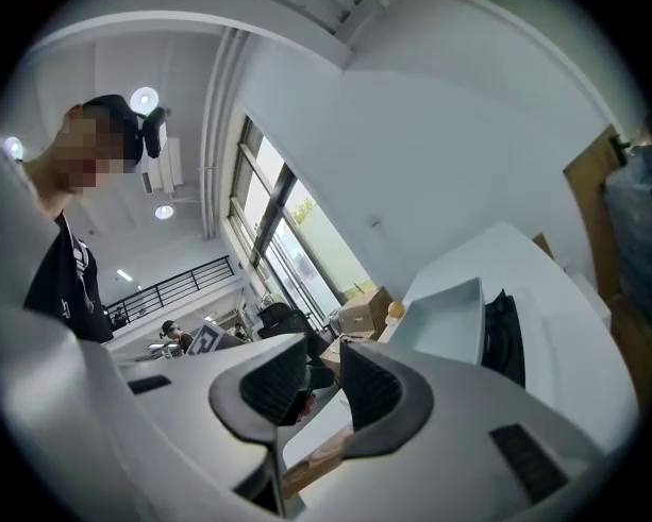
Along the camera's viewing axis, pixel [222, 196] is 3.98 m out.
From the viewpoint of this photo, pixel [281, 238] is 3.04 m away.
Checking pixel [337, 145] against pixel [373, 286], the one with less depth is pixel [337, 145].
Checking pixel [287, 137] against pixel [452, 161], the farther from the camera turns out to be pixel [287, 137].
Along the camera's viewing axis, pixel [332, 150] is 1.30 m out.
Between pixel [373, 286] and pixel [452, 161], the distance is 1.50 m.
